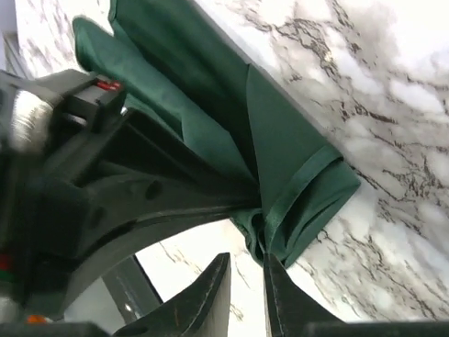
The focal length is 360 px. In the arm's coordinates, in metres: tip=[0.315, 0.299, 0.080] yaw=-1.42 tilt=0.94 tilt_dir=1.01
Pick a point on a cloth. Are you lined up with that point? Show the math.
Cloth: pixel (184, 74)
Spot straight below the gripper: (317, 232)
Offset right in the image: about -0.111 m
Offset up in the image: about 0.080 m
Image right, in the arm's axes = (cos(yaw), sin(yaw)) = (cos(-1.42), sin(-1.42)) = (0.150, -0.989)
Image up, in the arm's axes = (-sin(yaw), cos(yaw)) = (0.989, 0.150)
Move = offset right * image right + offset up * image up = -0.111 * (0.150, -0.989) + 0.080 * (0.989, 0.150) = (0.062, 0.122) m
Goal = tip + move = (0.315, 0.299) + (0.062, 0.122) = (0.377, 0.421) m
Length of the move = sqrt(0.062^2 + 0.122^2) = 0.137 m
Lined up (within 0.02 m)? 0.137 >= 0.02, so no
